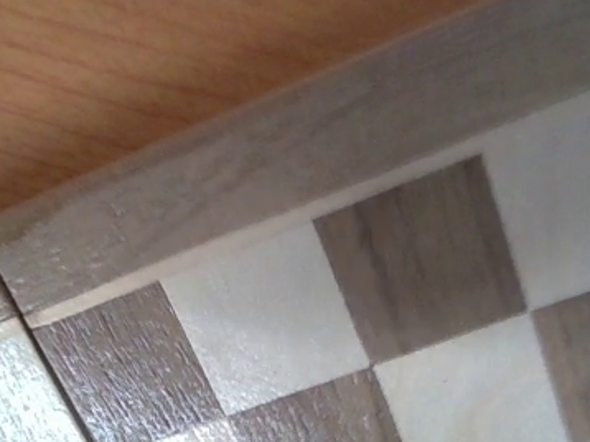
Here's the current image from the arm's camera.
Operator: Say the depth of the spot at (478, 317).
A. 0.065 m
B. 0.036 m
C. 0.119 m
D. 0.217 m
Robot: C
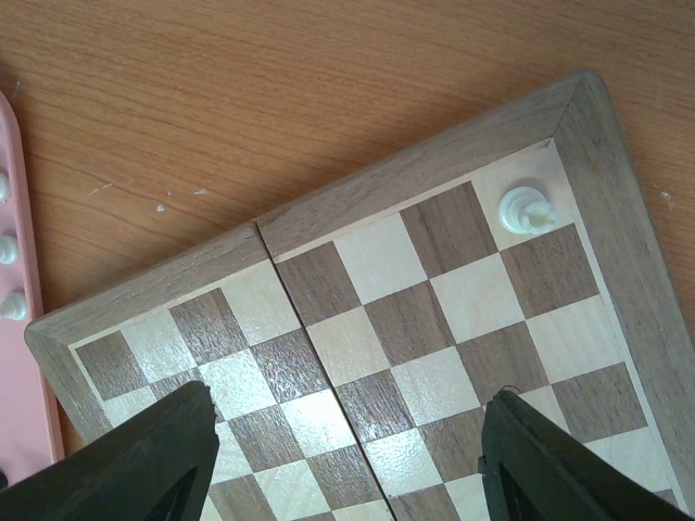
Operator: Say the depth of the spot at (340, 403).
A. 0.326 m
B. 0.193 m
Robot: B
